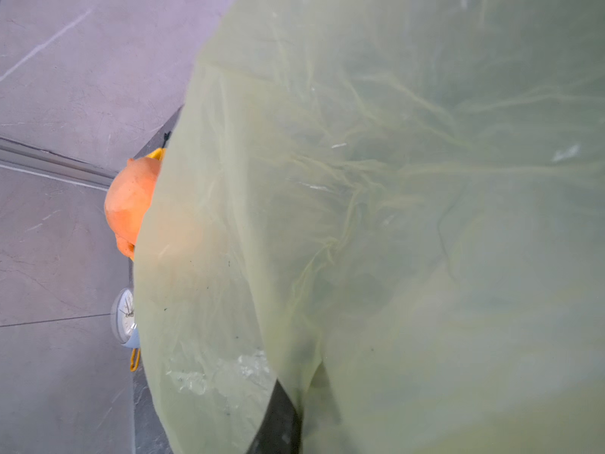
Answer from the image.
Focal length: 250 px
the depth at the surface at <107, 99>?

43.4 centimeters

Work out how far the surface at <134, 182> is from the camera's viewpoint.

30.4 centimeters

What's the range from the camera to the surface at <13, 18>?

31.3 centimeters

